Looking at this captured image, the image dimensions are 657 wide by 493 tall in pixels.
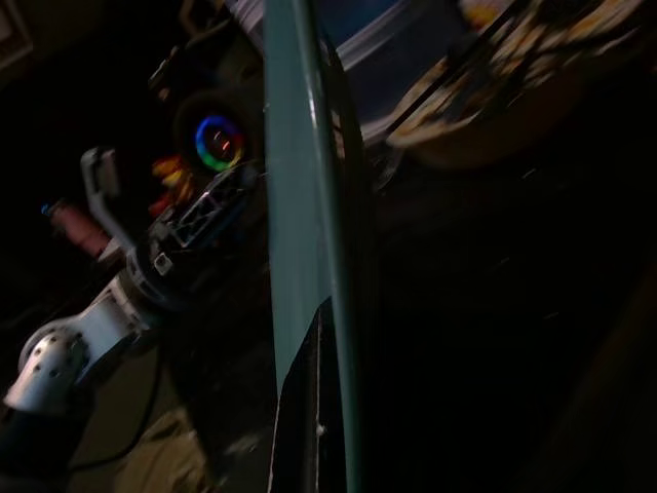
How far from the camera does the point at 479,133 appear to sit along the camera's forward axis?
0.875ft

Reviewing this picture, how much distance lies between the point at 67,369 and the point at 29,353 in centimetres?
3.2

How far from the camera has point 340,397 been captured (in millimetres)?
65

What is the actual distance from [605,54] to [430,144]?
0.10m

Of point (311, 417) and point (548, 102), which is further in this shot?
point (548, 102)

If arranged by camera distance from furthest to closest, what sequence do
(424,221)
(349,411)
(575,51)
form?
(424,221) > (575,51) > (349,411)

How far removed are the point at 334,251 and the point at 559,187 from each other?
0.23 metres

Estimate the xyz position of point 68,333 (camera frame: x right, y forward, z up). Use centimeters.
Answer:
(-18.4, 29.8, -7.1)

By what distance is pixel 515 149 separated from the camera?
0.28 m

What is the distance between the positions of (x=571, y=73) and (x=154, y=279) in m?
0.28

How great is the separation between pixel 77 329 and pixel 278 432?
0.942ft

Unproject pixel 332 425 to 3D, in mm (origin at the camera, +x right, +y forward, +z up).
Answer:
(1, 63, -29)

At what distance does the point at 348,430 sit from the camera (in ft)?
0.20

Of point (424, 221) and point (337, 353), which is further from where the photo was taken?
point (424, 221)

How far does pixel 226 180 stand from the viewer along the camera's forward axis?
0.25 meters

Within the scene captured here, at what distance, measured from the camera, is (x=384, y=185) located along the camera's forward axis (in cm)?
39.5

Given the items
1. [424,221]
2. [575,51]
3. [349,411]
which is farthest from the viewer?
[424,221]

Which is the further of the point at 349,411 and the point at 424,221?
the point at 424,221

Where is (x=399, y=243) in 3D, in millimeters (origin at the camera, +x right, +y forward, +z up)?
(54, 303, -6)

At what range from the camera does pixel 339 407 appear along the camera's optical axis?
0.210ft

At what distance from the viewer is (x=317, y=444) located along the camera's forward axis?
0.203ft

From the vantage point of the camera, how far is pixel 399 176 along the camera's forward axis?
0.39 meters

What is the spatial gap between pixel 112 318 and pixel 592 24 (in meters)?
0.35
